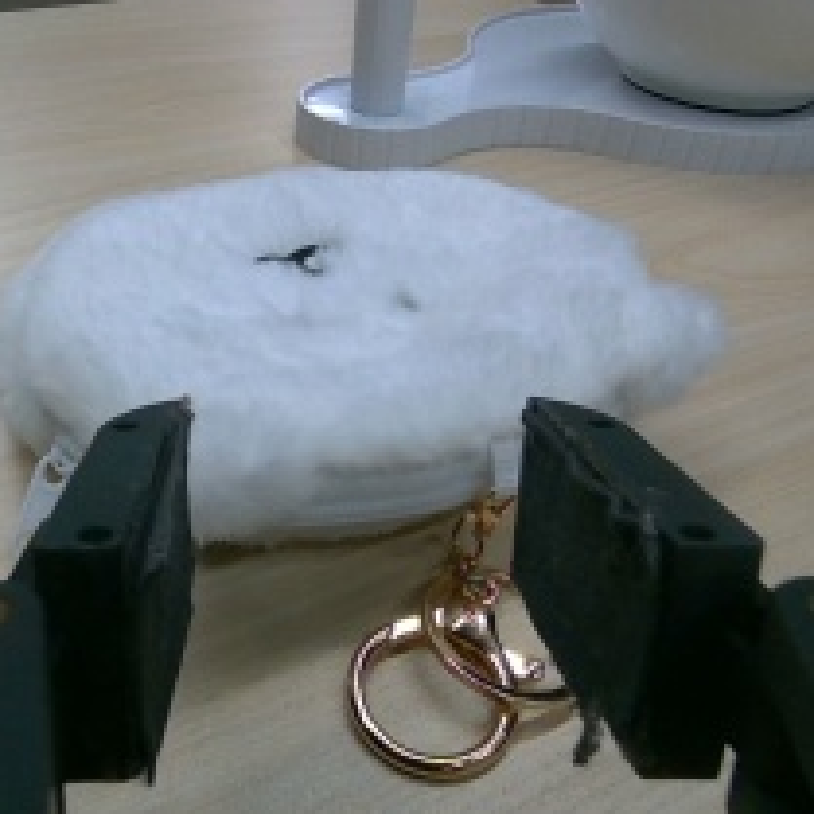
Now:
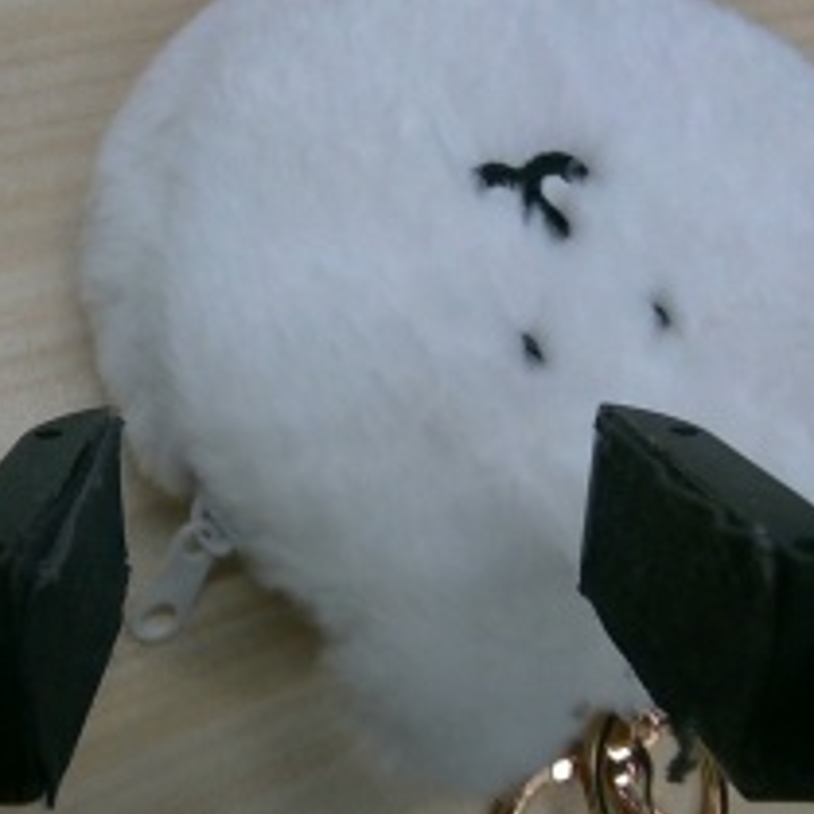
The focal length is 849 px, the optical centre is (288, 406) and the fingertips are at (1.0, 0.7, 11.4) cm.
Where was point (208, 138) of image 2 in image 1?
[58, 254]
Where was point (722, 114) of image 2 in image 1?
[427, 207]
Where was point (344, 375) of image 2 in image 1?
[154, 340]
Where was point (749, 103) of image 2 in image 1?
[446, 199]
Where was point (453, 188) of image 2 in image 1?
[230, 259]
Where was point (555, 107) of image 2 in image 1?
[300, 217]
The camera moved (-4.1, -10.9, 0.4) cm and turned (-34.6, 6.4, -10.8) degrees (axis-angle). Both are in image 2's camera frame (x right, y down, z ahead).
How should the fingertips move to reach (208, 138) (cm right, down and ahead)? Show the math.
In image 1: (58, 254)
Lens distortion: small
With the camera's turn undone = (58, 254) rotated by (34.6, -6.4, 10.8) degrees = (-59, -545)
Disparity in y = -545 − 138 = -683 px
Pixels from centre = -545 − 406 = -951 px
Depth = (focal length × move down − pixels from centre × move ahead) ÷ disparity = (849 × (-10.9) − (-951) × 0.4) ÷ (-683) = (-9254.1 − (-380.4)) ÷ (-683) = -8873.7 ÷ (-683) = 13.0 cm
Right of the camera = (x − centre x) × depth ÷ focal length = (208 − 288) × 13.0 ÷ 849 = -1.2 cm
Down from the camera = (y − centre y) × depth ÷ focal length = (138 − 406) × 13.0 ÷ 849 = -4.1 cm
From the fingertips = (right, down, depth) − fingertips = (-1.2, -4.1, 13.0) − (1.0, 0.7, 11.4) = (-2.2, -4.8, 1.6) cm
If I closed now, would that point be between the fingertips? no
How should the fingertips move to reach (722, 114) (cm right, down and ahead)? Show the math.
In image 1: (427, 207)
Lens distortion: small
With the camera's turn undone = (427, 207) rotated by (34.6, -6.4, 10.8) degrees = (478, -472)
Disparity in y = -472 − 114 = -586 px
Pixels from centre = -472 − 406 = -878 px
Depth = (focal length × move down − pixels from centre × move ahead) ÷ disparity = (849 × (-10.9) − (-878) × 0.4) ÷ (-586) = (-9254.1 − (-351.2)) ÷ (-586) = -8902.9 ÷ (-586) = 15.2 cm
Right of the camera = (x − centre x) × depth ÷ focal length = (722 − 288) × 15.2 ÷ 849 = 7.8 cm
Down from the camera = (y − centre y) × depth ÷ focal length = (114 − 406) × 15.2 ÷ 849 = -5.2 cm
From the fingertips = (right, down, depth) − fingertips = (7.8, -5.2, 15.2) − (1.0, 0.7, 11.4) = (6.8, -5.9, 3.8) cm
If I closed now, would that point be between the fingertips? no
